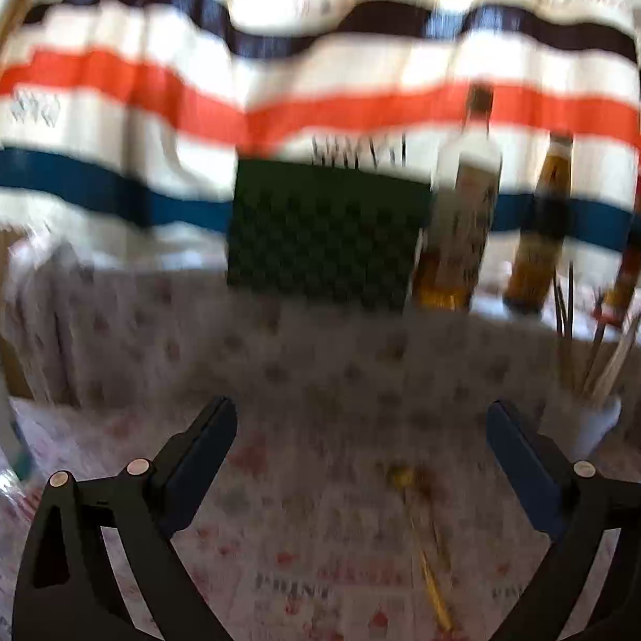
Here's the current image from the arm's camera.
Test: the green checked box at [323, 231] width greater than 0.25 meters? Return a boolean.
False

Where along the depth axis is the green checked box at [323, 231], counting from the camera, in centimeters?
Close to 27.5 centimeters.

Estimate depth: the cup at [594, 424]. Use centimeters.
About 25.7 centimeters.

